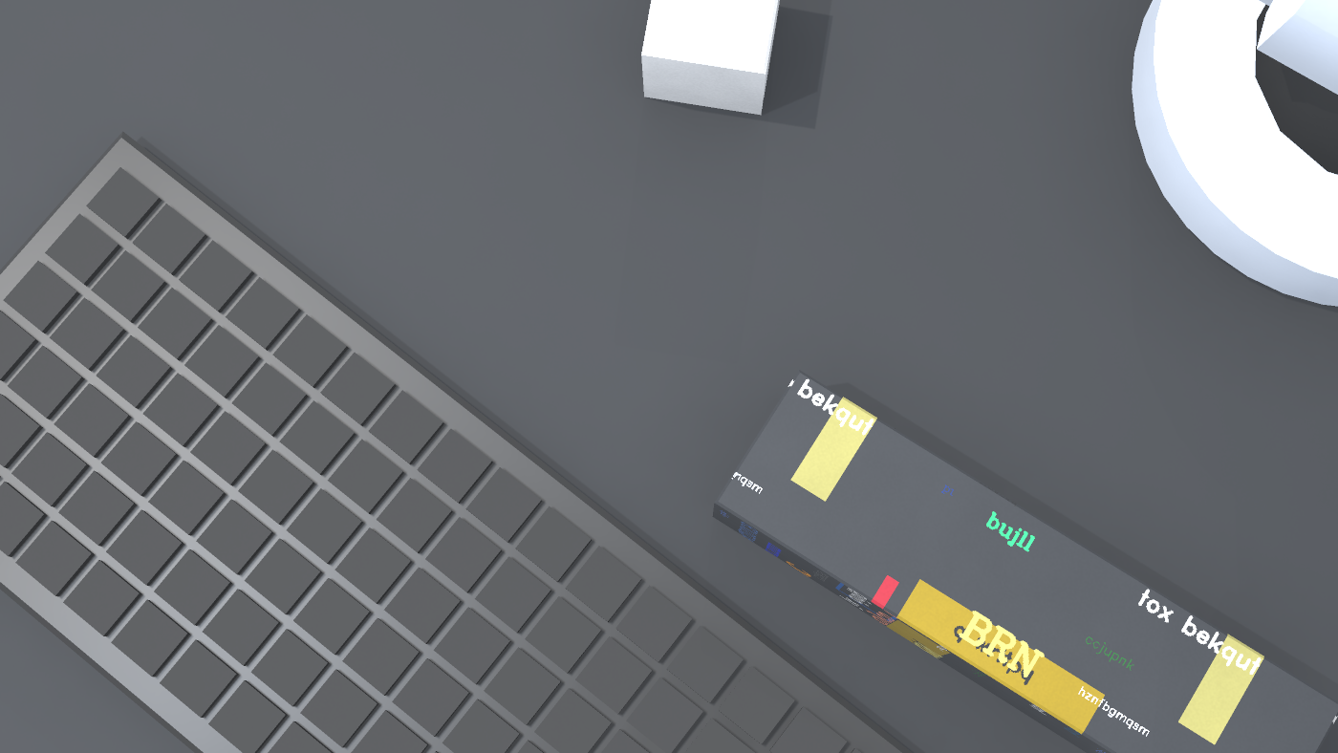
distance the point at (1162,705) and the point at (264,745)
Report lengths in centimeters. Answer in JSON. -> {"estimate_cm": 25.8}
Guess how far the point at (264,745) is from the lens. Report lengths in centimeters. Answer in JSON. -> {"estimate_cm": 52.3}
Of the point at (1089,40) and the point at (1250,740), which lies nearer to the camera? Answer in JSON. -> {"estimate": "point at (1250,740)"}
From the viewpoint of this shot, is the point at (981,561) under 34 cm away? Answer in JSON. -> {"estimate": false}
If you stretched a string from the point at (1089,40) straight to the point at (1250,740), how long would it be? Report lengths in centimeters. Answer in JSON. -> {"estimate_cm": 22.5}
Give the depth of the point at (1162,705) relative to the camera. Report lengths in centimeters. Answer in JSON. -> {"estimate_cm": 50.2}
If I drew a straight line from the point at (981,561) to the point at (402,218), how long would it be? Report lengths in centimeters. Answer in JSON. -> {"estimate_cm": 21.0}
